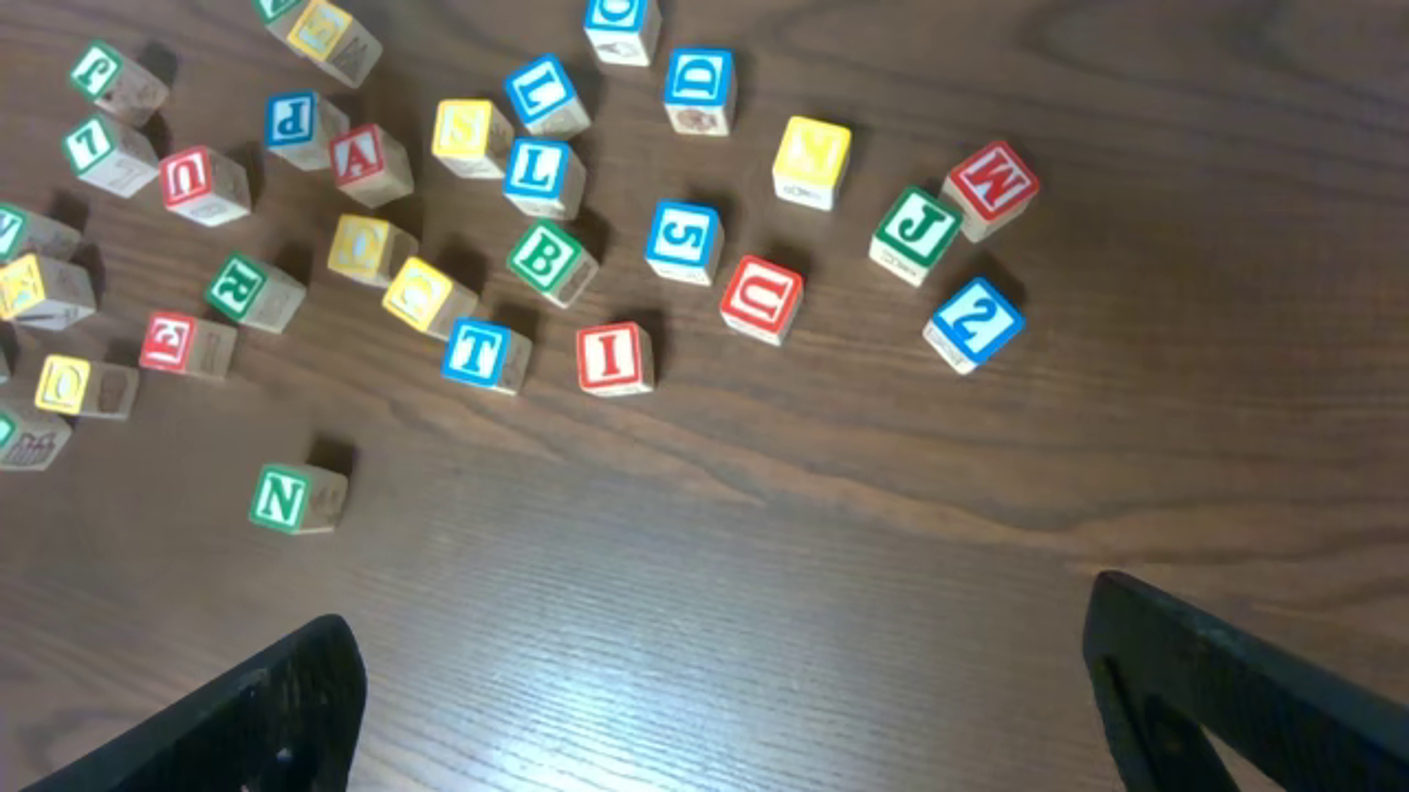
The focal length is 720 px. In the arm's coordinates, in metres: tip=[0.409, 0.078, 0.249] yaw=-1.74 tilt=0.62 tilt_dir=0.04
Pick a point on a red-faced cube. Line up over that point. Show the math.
Red-faced cube: pixel (613, 355)
Spot straight below the gripper: (778, 558)
Error right in the image ~ -0.075 m
Error up in the image ~ 0.095 m
Image right, in the arm's axes = (cos(yaw), sin(yaw)) = (cos(-1.74), sin(-1.74)) = (-0.168, -0.986)
Image up, in the arm's axes = (-sin(yaw), cos(yaw)) = (0.986, -0.168)
Move = error right * image right + error up * image up = -0.075 * (-0.168, -0.986) + 0.095 * (0.986, -0.168) = (0.106, 0.058) m
New position = tip + move = (0.409, 0.078) + (0.106, 0.058) = (0.515, 0.136) m
Length of the move = sqrt(0.106**2 + 0.058**2) = 0.121 m
Lined up already (within 0.02 m)? 0.121 >= 0.02, so no
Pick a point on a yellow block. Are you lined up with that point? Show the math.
Yellow block: pixel (815, 150)
Spot straight below the gripper: (778, 558)
Error right in the image ~ 0.020 m
Error up in the image ~ 0.189 m
Image right, in the arm's axes = (cos(yaw), sin(yaw)) = (cos(-1.74), sin(-1.74)) = (-0.168, -0.986)
Image up, in the arm's axes = (-sin(yaw), cos(yaw)) = (0.986, -0.168)
Move = error right * image right + error up * image up = 0.020 * (-0.168, -0.986) + 0.189 * (0.986, -0.168) = (0.183, -0.051) m
New position = tip + move = (0.409, 0.078) + (0.183, -0.051) = (0.592, 0.027) m
Length of the move = sqrt(0.183**2 + (-0.051)**2) = 0.190 m
Lined up (within 0.02 m)? 0.190 >= 0.02, so no
